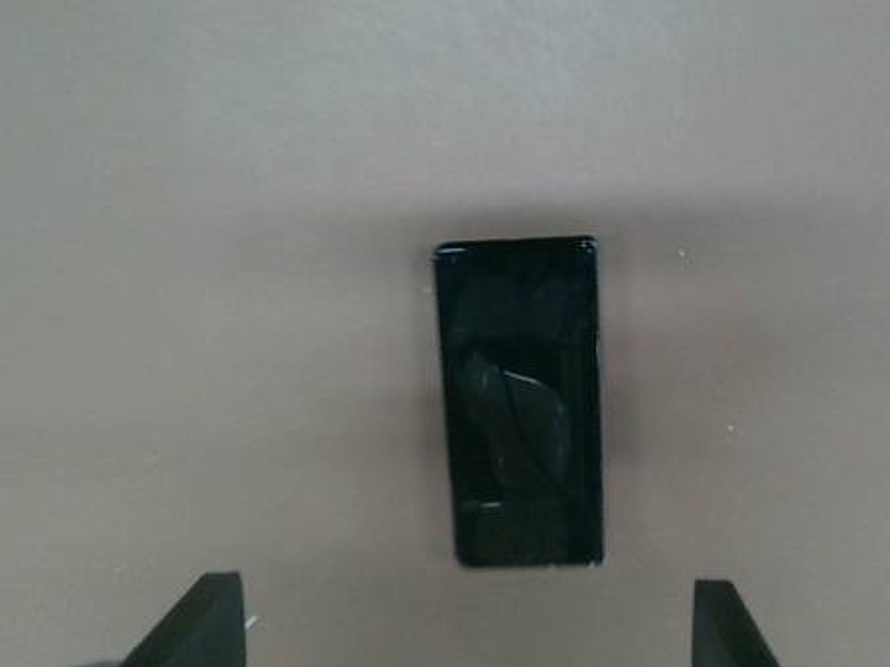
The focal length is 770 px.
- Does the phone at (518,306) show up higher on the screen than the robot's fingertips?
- Yes.
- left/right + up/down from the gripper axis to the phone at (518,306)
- It's 0.9 cm right and 4.4 cm up.
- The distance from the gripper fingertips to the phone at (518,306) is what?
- Looks like 18.8 cm.
